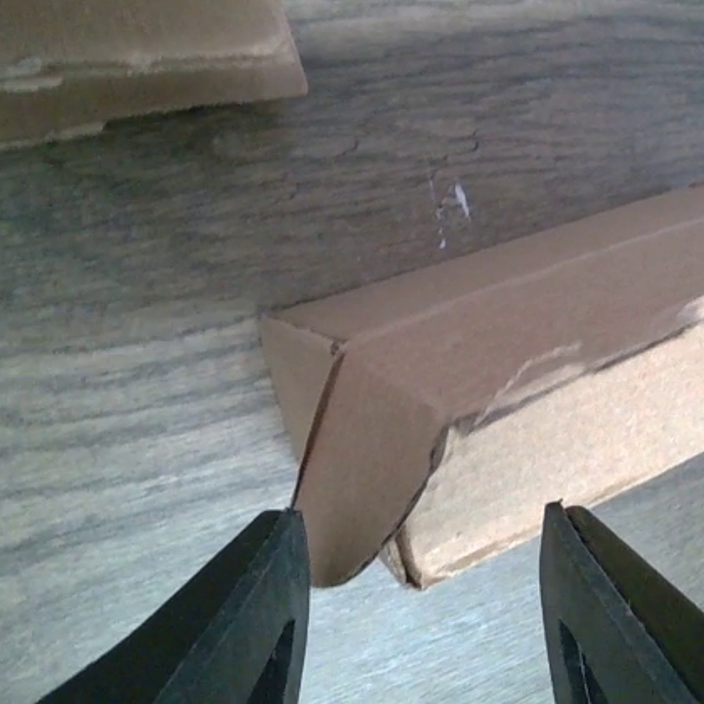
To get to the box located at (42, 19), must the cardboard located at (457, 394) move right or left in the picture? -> Left.
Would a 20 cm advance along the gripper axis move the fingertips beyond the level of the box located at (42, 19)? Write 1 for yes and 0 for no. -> 1
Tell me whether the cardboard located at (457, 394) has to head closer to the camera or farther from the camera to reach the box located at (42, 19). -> Farther.
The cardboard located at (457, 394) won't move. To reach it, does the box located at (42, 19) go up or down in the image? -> Down.
